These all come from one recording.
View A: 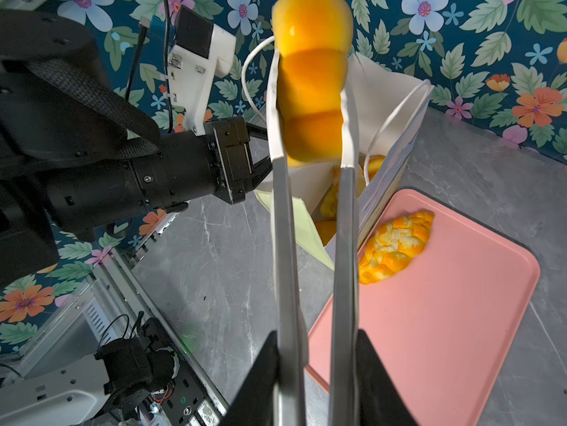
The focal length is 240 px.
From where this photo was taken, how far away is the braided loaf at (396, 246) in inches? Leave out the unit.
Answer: 16.3
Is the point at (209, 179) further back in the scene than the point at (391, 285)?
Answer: Nope.
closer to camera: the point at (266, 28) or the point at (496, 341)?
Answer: point at (496, 341)
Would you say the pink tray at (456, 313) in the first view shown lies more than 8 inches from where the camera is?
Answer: Yep.
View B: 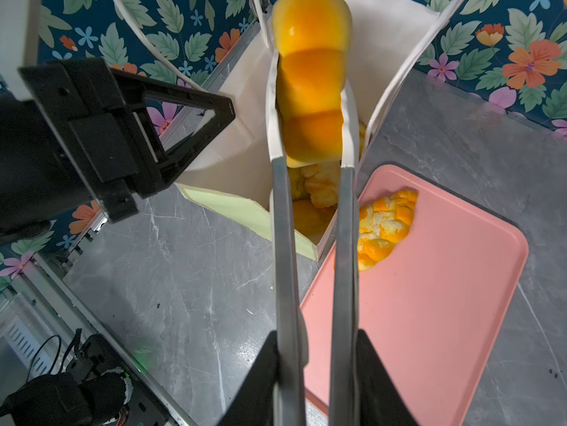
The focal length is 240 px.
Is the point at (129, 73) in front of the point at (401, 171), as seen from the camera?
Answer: Yep.
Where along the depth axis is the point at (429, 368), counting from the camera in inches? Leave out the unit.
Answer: 13.2
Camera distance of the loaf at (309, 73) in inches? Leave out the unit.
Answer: 5.1
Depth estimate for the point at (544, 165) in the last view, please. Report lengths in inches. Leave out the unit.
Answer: 13.9
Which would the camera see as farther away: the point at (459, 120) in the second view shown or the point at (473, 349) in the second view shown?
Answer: point at (459, 120) in the second view shown
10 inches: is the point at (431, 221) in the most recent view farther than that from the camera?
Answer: Yep.
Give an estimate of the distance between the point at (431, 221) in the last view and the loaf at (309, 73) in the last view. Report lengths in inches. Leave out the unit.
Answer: 14.0
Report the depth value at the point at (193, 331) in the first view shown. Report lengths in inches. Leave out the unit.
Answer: 20.8
